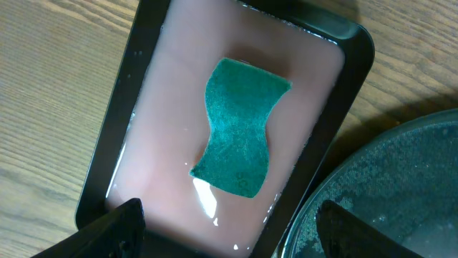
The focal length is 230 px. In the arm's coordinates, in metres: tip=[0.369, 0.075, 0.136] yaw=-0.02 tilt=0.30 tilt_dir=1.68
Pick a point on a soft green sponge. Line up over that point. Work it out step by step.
Soft green sponge: at (245, 90)
Spot straight below the gripper: (234, 146)
Gap right in the image ≈ 0.008 m
Gap up in the image ≈ 0.049 m
Image right, in the arm's axes = (cos(yaw), sin(yaw)) = (cos(-0.02), sin(-0.02)) = (1.000, -0.020)
Image up, in the arm's axes = (-sin(yaw), cos(yaw)) = (0.020, 1.000)
Move = gap right · image right + gap up · image up = 0.008 · (1.000, -0.020) + 0.049 · (0.020, 1.000) = (0.009, 0.049) m
New position = tip + move = (0.369, 0.075) + (0.009, 0.049) = (0.378, 0.124) m
Length of the move = √(0.009² + 0.049²) = 0.050 m
Lined up before moving (within 0.02 m)? 0.050 ≥ 0.02, so no
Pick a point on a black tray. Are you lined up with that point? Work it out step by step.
Black tray: at (325, 24)
Spot straight below the gripper: (234, 146)
Gap right in the image ≈ 0.074 m
Gap up in the image ≈ 0.104 m
Image right, in the arm's axes = (cos(yaw), sin(yaw)) = (cos(-0.02), sin(-0.02)) = (1.000, -0.020)
Image up, in the arm's axes = (-sin(yaw), cos(yaw)) = (0.020, 1.000)
Move = gap right · image right + gap up · image up = 0.074 · (1.000, -0.020) + 0.104 · (0.020, 1.000) = (0.076, 0.103) m
New position = tip + move = (0.369, 0.075) + (0.076, 0.103) = (0.445, 0.178) m
Length of the move = √(0.076² + 0.103²) = 0.128 m
Lined up (within 0.02 m)? 0.128 ≥ 0.02, so no
